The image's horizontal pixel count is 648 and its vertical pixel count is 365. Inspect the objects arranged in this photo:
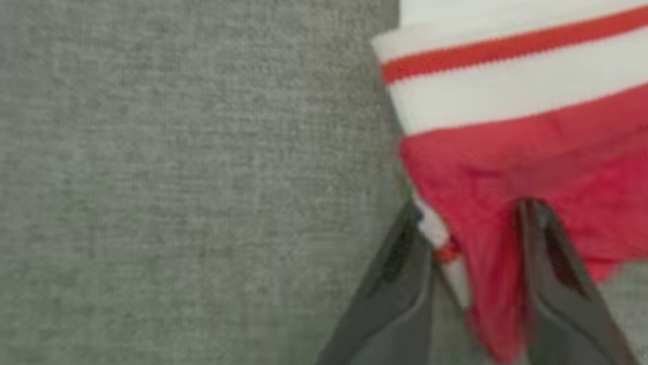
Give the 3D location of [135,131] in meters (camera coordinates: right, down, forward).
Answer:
(-0.030, -0.008, 0.102)

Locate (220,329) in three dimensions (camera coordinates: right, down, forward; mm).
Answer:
(-16, 24, 97)

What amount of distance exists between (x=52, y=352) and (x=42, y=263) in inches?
0.54

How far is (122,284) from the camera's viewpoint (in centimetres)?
9.8

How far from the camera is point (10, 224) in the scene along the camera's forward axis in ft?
0.328

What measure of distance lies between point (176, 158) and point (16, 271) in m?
0.029

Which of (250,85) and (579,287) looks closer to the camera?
(579,287)

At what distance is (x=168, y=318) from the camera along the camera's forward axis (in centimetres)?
9.8

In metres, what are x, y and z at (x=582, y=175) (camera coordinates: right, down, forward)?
(0.046, -0.001, 0.095)

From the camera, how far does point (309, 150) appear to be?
10.1cm

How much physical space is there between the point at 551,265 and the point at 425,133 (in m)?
0.031

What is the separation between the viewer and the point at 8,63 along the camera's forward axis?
0.104 meters

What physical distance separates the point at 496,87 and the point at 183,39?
0.054 meters

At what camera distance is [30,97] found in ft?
0.337

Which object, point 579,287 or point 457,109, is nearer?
point 579,287

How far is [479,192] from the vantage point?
0.095 meters

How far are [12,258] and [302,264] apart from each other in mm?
44

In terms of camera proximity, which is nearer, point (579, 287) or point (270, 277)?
point (579, 287)

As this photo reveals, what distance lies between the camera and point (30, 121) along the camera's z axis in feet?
0.335

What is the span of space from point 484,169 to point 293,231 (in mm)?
34

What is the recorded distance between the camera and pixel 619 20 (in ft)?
0.311
